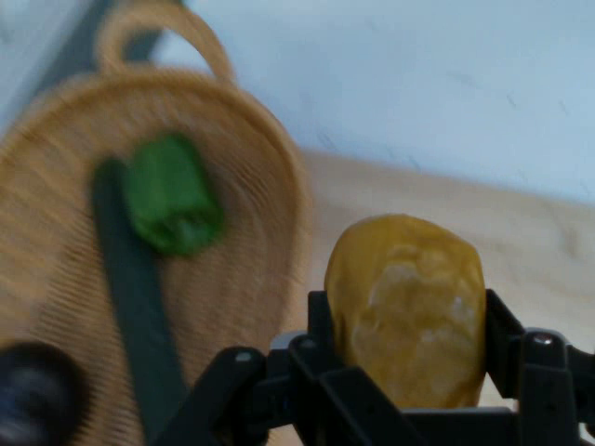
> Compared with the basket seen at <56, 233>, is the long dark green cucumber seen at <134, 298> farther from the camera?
no
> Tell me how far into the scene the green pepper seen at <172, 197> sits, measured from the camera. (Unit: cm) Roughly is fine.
40 cm or so.
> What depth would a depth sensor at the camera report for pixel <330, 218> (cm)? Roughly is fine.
Around 47 cm.
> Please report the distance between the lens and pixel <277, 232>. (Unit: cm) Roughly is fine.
Approximately 45 cm.
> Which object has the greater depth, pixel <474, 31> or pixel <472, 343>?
Pixel <474, 31> is deeper.
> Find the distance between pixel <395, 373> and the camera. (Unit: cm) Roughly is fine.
Maybe 15 cm.
